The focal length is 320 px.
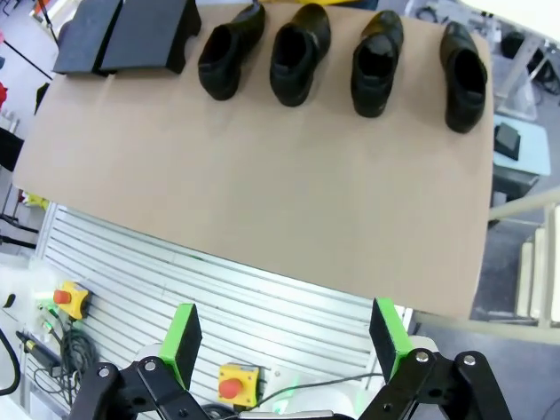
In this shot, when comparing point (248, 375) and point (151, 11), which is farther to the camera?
point (151, 11)

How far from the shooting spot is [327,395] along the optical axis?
1.760 ft

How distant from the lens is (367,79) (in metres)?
0.47

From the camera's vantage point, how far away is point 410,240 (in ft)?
1.60

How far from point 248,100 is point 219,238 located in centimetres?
27.4

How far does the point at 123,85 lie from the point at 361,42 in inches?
22.39

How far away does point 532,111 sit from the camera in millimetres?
1200

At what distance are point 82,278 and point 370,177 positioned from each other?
77.2 cm

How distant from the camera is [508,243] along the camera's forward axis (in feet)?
4.05

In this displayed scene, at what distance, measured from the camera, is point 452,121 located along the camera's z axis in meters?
0.50

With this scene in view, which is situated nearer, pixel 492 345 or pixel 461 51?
pixel 461 51

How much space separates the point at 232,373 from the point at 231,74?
57.9cm

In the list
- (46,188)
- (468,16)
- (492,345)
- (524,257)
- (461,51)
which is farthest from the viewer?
(468,16)

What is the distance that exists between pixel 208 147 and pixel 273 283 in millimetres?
304

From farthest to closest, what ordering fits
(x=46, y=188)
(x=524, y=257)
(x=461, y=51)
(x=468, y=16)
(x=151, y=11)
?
(x=468, y=16), (x=524, y=257), (x=46, y=188), (x=151, y=11), (x=461, y=51)

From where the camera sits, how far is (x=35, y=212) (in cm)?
183.0

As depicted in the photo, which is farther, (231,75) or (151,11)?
(151,11)

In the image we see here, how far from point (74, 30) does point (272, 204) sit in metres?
0.80

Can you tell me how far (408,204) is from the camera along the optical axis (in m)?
0.50

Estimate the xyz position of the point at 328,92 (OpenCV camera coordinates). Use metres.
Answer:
(0.092, -0.222, 0.578)

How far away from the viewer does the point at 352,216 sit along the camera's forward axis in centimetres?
51.7

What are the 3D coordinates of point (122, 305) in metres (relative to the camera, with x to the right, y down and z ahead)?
(-0.394, 0.237, 0.712)

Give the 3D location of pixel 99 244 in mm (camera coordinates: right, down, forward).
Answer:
(-482, 91, 767)
